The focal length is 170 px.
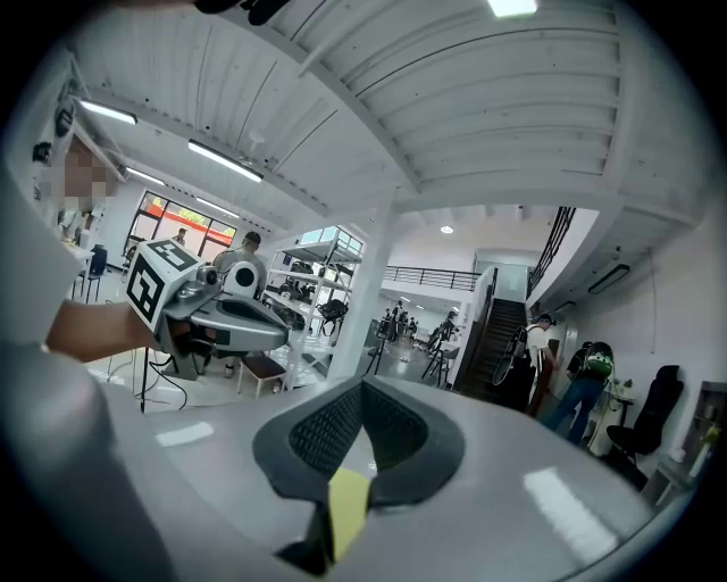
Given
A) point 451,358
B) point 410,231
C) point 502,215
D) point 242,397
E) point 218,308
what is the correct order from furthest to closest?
point 410,231 > point 502,215 > point 451,358 > point 242,397 > point 218,308

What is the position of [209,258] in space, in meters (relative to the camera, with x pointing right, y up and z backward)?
(-5.083, 1.123, -4.456)

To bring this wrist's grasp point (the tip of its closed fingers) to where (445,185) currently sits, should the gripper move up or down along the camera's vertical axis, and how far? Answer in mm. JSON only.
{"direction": "up", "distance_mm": 1171}

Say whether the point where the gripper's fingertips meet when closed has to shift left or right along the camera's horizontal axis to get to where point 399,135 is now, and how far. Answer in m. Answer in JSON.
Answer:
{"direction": "right", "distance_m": 0.325}

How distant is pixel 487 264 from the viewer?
6.542 m

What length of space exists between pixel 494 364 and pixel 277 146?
5.056 metres

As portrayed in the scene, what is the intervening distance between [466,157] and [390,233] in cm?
116.4

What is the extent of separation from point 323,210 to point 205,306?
10.563 ft

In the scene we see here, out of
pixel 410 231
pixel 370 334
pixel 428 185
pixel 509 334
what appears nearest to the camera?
pixel 428 185

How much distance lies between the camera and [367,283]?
1903mm

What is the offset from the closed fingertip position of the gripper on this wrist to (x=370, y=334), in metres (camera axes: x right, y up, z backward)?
(0.086, -0.483, -2.051)

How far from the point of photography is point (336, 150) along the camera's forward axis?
158.0 cm

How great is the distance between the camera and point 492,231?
5.632 meters

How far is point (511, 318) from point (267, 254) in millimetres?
7971

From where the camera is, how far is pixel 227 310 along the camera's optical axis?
184 mm

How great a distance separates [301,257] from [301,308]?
141.3 cm

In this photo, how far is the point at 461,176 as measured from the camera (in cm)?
142.7

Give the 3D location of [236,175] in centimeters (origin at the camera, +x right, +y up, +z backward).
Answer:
(-230.5, 211.6, -231.8)

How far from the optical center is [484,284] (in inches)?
129.45

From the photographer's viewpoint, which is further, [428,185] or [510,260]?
[510,260]

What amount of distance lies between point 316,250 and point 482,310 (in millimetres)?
3910

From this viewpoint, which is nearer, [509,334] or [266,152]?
[266,152]

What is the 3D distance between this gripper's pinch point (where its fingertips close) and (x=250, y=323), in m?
0.127

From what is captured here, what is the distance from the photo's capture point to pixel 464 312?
582.9 centimetres

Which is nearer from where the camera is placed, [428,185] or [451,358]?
[428,185]

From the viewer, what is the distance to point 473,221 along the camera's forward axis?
20.174 ft

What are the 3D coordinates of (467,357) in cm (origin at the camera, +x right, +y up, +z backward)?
(175.0, -110.2, -257.7)
